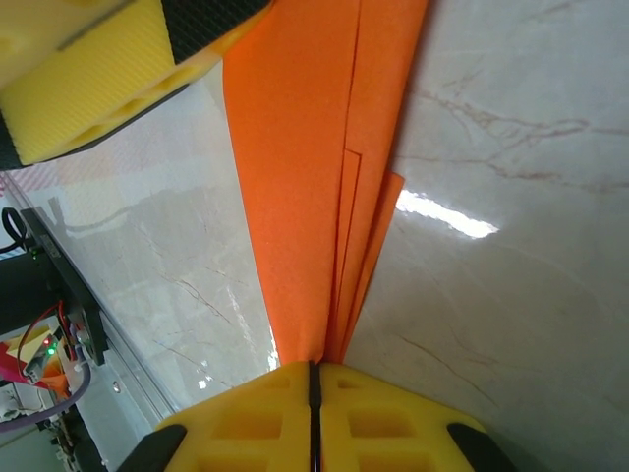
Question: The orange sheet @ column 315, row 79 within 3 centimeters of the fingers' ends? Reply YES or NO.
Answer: NO.

